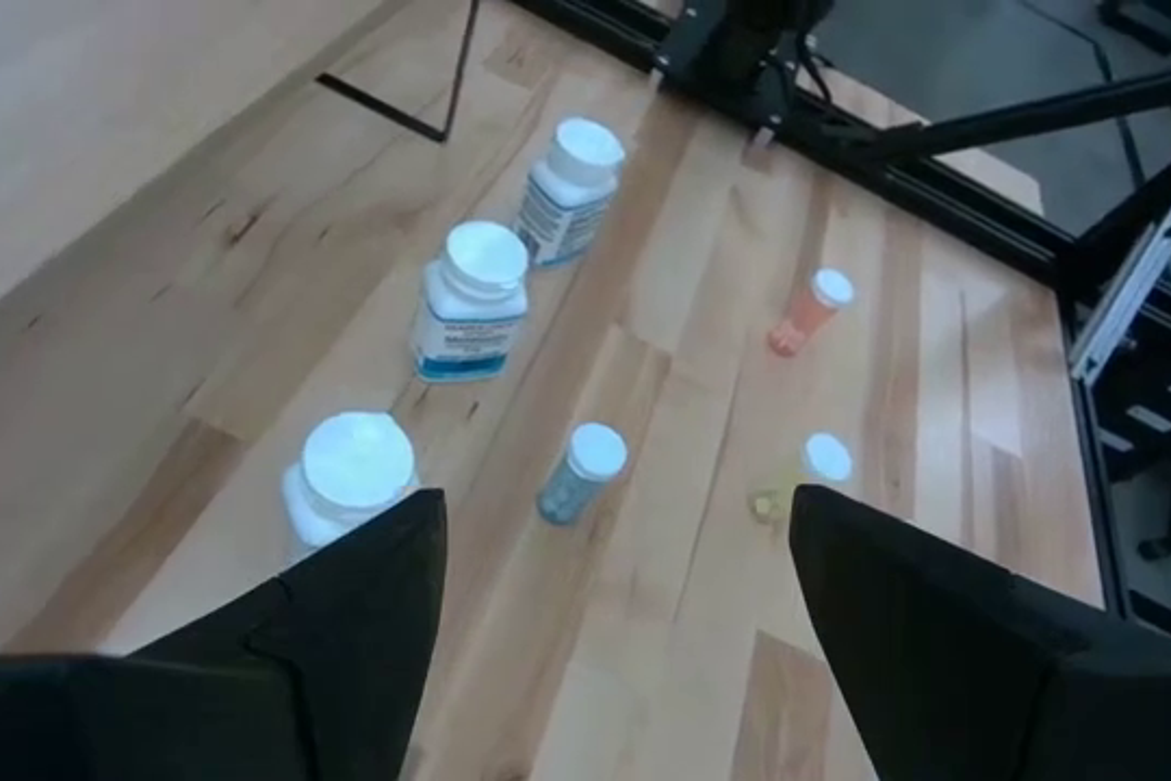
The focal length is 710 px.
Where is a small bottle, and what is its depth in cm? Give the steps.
Location: (575, 183)
Edges: (536, 267), (597, 124)
Size in pixels = √((597 - 536)² + (267 - 124)²) = 155 px
Physical size ≈ 9.3 cm
Depth = focal length × physical size / size in pixels = 710 × 9.3 / 155 = 42.6 cm
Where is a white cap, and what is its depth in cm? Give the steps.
Location: (595, 443)
Edges: (569, 452), (627, 452)
Size in pixels = 627 - 569 = 58 px
Physical size ≈ 2.7 cm
Depth = focal length × physical size / size in pixels = 710 × 2.7 / 58 = 33.1 cm
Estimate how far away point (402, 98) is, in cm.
50.1
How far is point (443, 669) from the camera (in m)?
0.305
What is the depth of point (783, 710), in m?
0.343
